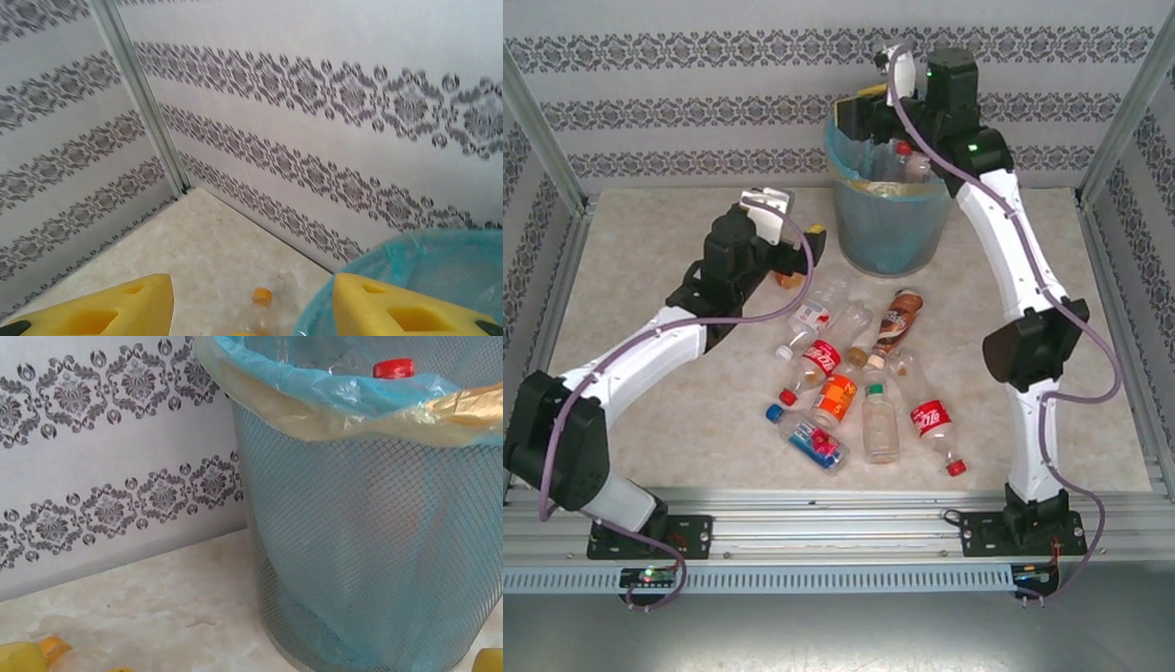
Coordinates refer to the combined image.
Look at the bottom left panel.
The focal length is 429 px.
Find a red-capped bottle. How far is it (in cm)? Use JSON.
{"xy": [393, 370], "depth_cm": 32.5}
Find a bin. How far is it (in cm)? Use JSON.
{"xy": [404, 551], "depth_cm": 25.4}
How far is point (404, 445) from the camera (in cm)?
20.1
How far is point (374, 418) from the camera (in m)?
0.179
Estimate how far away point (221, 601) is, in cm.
45.2
